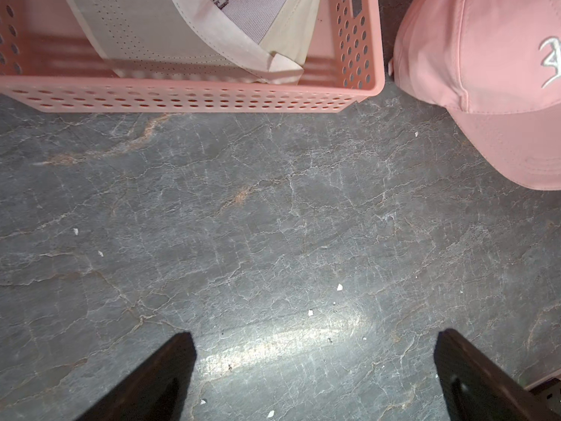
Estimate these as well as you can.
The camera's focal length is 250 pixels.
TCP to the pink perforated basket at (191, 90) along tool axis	169 millimetres
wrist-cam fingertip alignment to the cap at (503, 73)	right by 180 millimetres, up by 80 millimetres
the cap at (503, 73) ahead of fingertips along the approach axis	203 millimetres
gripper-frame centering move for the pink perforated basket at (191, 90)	left by 105 millimetres, up by 68 millimetres
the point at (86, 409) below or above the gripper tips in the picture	below
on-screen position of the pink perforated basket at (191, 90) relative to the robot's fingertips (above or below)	above
